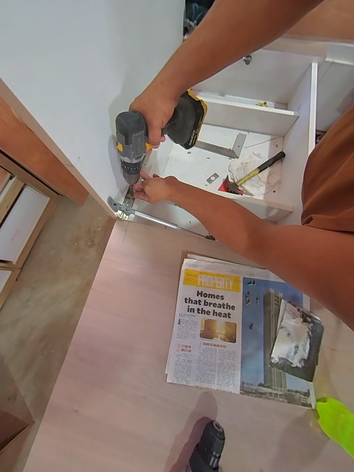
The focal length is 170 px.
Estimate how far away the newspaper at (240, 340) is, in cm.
39.7
